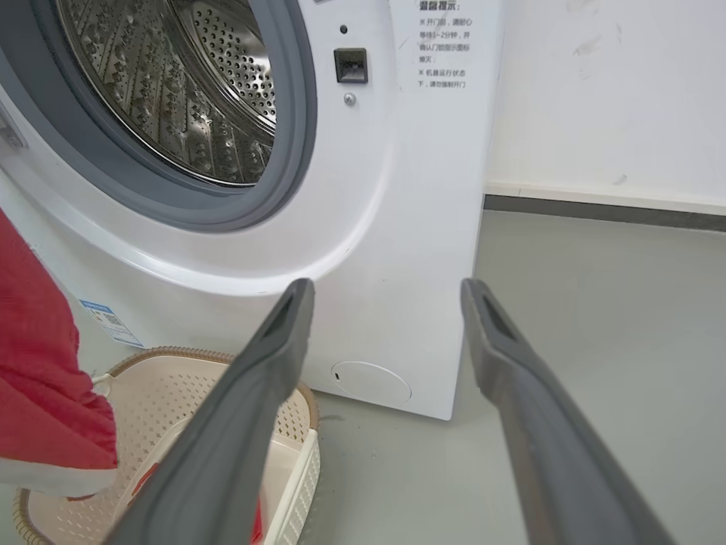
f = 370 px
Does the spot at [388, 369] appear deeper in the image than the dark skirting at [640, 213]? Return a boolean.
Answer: false
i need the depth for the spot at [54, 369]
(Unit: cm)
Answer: 27.8cm
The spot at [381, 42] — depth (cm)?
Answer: 23.4cm
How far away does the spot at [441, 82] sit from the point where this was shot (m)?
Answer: 0.224m
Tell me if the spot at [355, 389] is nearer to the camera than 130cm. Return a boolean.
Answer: true
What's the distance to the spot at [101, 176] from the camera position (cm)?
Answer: 41.5cm
